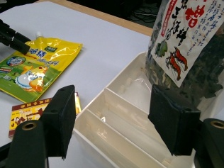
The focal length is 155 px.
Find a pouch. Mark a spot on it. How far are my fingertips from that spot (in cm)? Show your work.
Where the fingertips would meet: pixel (111, 94), depth ≈ 11.2 cm
Pouch: pixel (30, 67), depth ≈ 34.3 cm
Ahead = object depth - fingertip depth = 34.3 - 11.2 = 23.1 cm
Right of the fingertips ≈ -16.3 cm
Down from the fingertips ≈ -4.7 cm
Distance = √(ahead² + right² + down²) = √(23.1² + (-16.3)² + (-4.7)²) = 28.7 cm
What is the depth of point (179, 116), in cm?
7.0
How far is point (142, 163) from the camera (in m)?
0.203
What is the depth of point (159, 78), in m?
0.237
